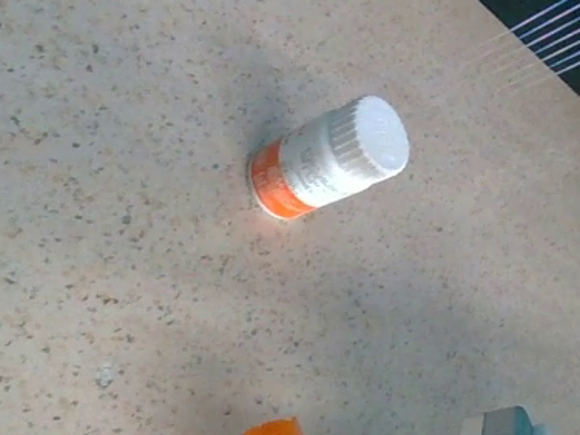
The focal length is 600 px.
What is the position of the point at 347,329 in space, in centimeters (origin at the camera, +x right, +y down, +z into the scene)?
(3.5, 6.8, 35.9)

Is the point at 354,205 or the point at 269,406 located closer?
the point at 269,406

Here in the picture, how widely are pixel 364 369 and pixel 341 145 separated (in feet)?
0.478

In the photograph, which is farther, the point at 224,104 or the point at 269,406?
the point at 224,104

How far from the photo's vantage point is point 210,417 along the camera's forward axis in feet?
0.924

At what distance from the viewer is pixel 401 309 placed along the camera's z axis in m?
0.399

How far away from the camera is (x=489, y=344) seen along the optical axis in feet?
1.506

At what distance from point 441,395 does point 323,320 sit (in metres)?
0.120

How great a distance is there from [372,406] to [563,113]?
0.513 metres

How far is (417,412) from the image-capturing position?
38.0 centimetres

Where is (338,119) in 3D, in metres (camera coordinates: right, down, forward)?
(0.024, -0.047, 0.292)

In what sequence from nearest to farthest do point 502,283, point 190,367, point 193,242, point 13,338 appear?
1. point 13,338
2. point 190,367
3. point 193,242
4. point 502,283

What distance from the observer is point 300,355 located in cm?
32.8

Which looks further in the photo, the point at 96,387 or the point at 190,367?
the point at 190,367

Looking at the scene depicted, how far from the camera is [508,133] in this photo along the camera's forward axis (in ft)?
1.928

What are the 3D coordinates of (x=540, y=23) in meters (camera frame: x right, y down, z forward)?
(0.277, -0.214, 0.653)

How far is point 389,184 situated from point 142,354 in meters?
0.226

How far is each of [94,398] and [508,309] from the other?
0.362m

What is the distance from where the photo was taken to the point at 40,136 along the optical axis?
26.8cm

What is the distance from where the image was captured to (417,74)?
19.57 inches

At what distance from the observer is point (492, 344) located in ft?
1.518

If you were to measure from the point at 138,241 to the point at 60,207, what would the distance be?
0.037m

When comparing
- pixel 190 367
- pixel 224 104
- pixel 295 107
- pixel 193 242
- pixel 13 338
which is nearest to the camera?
pixel 13 338
